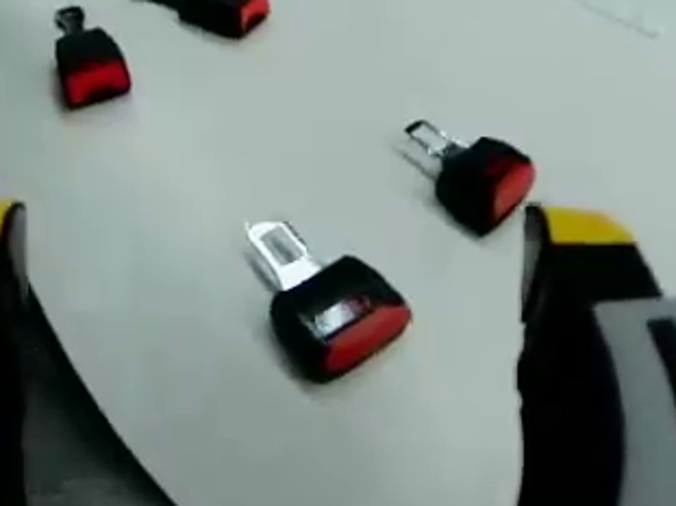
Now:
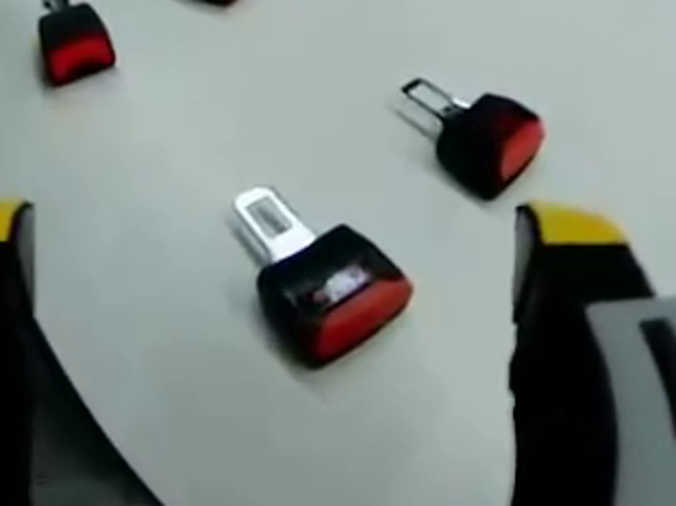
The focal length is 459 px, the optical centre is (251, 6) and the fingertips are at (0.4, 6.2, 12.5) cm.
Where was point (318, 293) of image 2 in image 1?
[326, 316]
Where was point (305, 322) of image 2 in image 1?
[314, 343]
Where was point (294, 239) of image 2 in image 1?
[304, 268]
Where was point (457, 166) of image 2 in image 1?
[454, 204]
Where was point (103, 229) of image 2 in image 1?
[119, 253]
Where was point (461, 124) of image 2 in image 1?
[459, 165]
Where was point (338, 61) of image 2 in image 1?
[343, 99]
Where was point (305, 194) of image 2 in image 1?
[311, 225]
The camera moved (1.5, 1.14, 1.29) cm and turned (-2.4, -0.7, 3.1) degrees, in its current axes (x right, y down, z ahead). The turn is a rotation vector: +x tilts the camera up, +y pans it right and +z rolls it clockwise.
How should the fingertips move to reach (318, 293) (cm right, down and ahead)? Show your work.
Match in image 1: (326, 316)
Lens distortion: too large to triangulate
Estimated depth ≈ 14.5 cm
Right of the camera ≈ 2.5 cm
Down from the camera ≈ 10.7 cm
From the fingertips = (right, down, depth) − fingertips = (2.5, 10.7, 14.5) − (0.4, 6.2, 12.5) = (2.1, 4.5, 2.0) cm
Between the fingers? no
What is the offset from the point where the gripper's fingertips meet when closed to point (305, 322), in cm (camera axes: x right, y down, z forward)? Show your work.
Match in image 1: (314, 343)
Lens distortion: too large to triangulate
Estimated depth ≈ 13.6 cm
Right of the camera ≈ 1.9 cm
Down from the camera ≈ 11.4 cm
From the fingertips = (right, down, depth) − fingertips = (1.9, 11.4, 13.6) − (0.4, 6.2, 12.5) = (1.5, 5.2, 1.1) cm
Between the fingers? no
